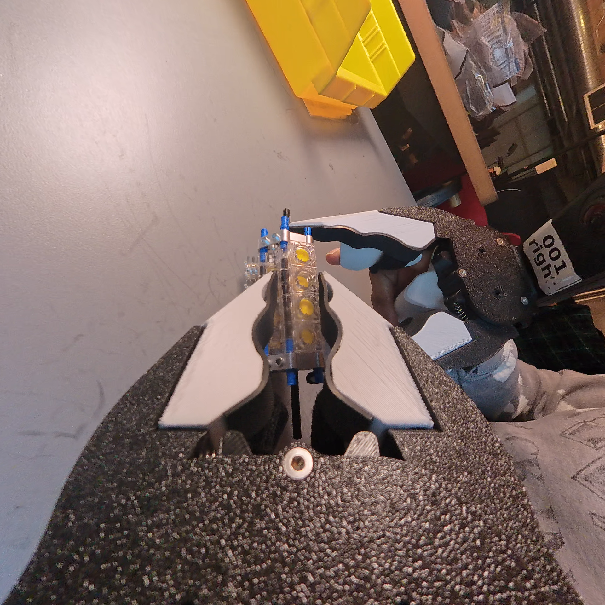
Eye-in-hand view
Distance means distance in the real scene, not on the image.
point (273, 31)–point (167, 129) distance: 0.219 m
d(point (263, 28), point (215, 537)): 0.410 m
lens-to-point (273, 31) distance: 0.271 m
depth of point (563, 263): 0.145 m
